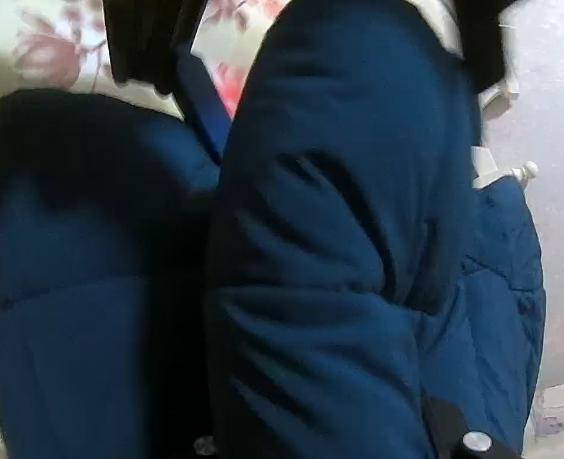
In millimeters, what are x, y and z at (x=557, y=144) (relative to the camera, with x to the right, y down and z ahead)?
(916, -338, 967)

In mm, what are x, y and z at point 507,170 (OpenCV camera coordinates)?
(749, -227, 1057)

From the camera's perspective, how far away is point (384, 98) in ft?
0.261

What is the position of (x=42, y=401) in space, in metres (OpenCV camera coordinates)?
(-0.082, 0.051, 0.091)

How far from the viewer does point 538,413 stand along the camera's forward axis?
722 mm

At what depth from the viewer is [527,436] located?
0.708 metres

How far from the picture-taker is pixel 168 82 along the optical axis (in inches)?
5.54

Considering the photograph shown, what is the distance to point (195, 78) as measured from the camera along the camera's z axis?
0.473 feet

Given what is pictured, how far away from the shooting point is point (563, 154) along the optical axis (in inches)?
37.63

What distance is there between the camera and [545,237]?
38.85 inches

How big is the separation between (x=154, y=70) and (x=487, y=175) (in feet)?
3.834

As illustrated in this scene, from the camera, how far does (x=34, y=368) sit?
0.311ft

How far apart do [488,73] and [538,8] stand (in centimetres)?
152.9

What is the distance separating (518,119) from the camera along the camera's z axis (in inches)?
40.90
